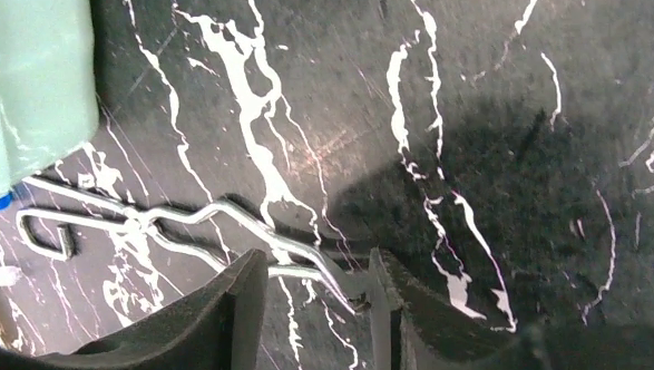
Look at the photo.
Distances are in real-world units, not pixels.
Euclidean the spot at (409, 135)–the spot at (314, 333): 0.092 meters
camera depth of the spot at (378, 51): 0.125 meters
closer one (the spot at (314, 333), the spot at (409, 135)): the spot at (409, 135)
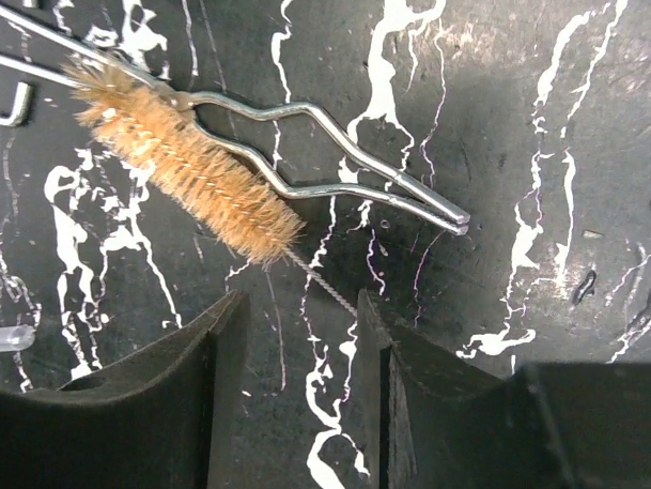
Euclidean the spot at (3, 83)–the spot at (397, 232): 0.184 meters
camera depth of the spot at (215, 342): 0.100 meters
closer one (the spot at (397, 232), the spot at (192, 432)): the spot at (192, 432)
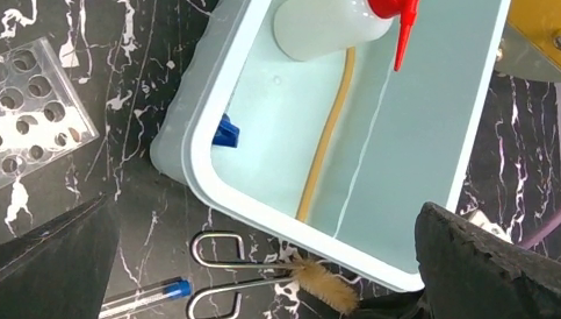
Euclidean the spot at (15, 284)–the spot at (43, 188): 0.291 meters
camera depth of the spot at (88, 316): 0.126 meters
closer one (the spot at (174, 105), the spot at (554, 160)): the spot at (174, 105)
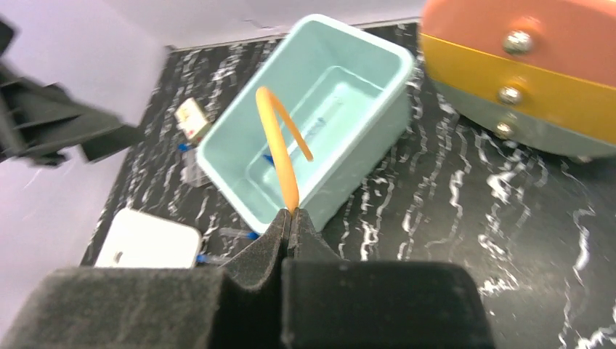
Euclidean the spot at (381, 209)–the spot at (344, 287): 0.460 meters
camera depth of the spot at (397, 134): 0.487 meters
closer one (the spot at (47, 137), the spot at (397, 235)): the spot at (47, 137)
